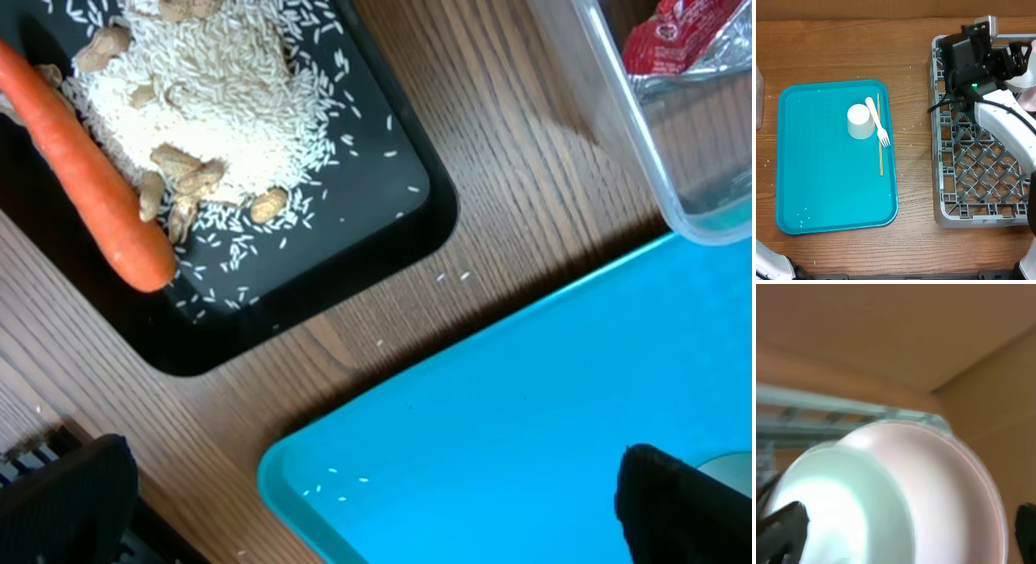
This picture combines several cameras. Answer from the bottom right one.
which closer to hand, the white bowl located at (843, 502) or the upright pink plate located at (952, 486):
upright pink plate
